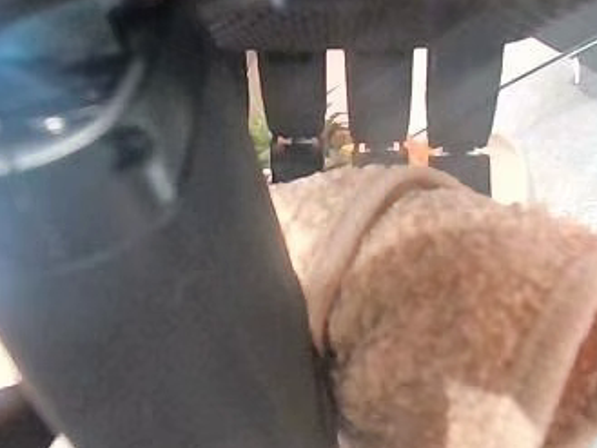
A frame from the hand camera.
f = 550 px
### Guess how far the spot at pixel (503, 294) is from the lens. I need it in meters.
Roughly 0.073 meters from the viewpoint.

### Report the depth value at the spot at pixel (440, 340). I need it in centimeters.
Roughly 7.6 centimeters from the viewpoint.

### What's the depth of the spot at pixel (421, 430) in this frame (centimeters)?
I'd estimate 7.7 centimeters.

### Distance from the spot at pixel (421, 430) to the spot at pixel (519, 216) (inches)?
Around 1.3 inches, point to point.

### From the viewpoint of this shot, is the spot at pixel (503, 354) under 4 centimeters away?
no

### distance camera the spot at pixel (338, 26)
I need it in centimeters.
Somewhere near 6.3 centimeters.

